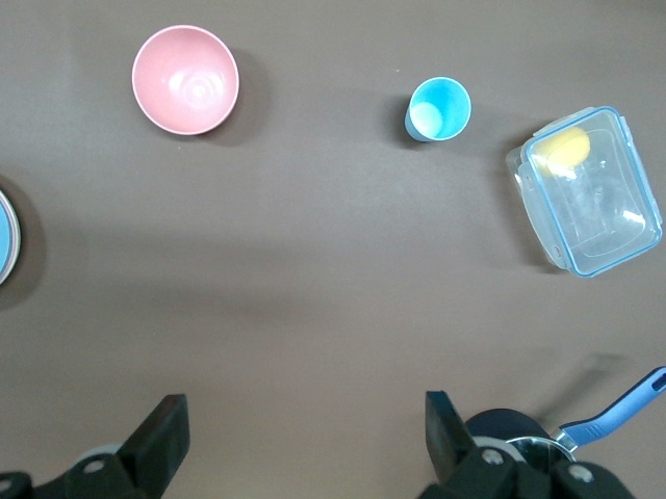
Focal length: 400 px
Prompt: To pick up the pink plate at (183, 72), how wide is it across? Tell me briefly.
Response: About 137 millimetres.

